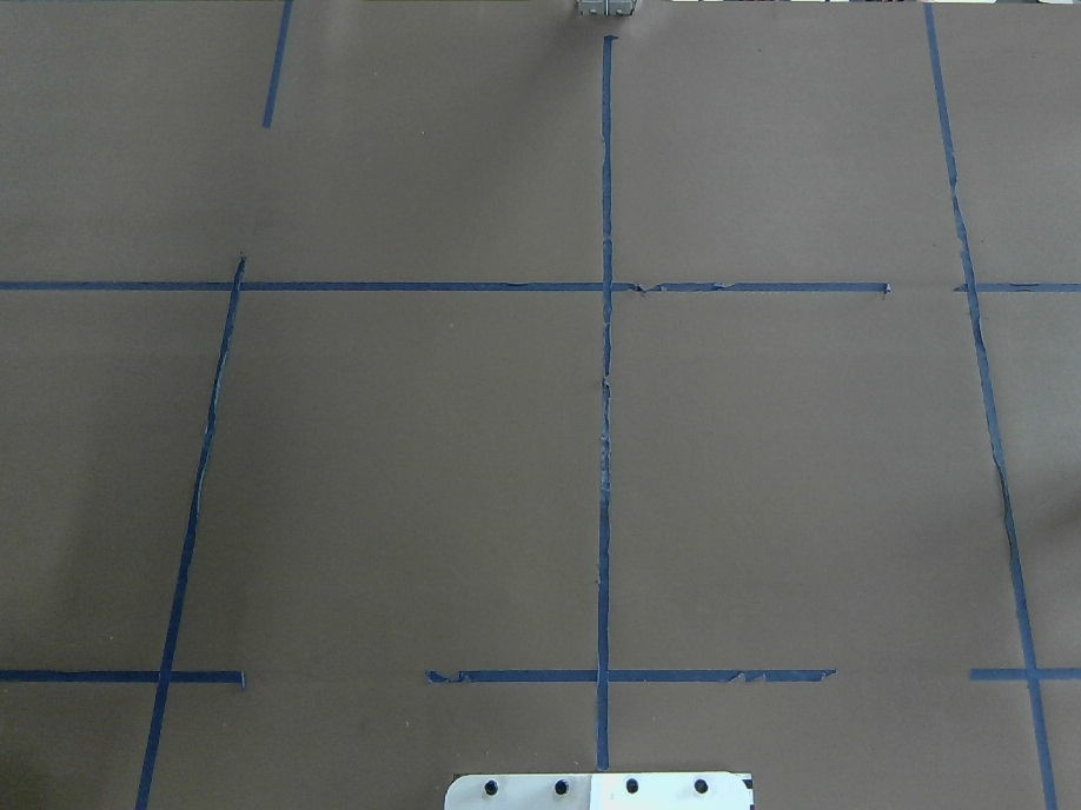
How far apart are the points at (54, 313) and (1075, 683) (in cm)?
109.4
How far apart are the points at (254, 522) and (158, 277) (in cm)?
30.6
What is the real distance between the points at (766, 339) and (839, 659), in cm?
33.0
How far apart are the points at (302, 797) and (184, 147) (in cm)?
72.0
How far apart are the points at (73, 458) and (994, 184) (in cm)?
102.8
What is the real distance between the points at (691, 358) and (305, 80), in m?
0.574
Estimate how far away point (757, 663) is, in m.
0.763
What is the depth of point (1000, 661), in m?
0.763
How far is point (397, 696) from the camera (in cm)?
74.9
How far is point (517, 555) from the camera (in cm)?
79.5
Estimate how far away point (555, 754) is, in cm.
73.4
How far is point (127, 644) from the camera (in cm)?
76.1
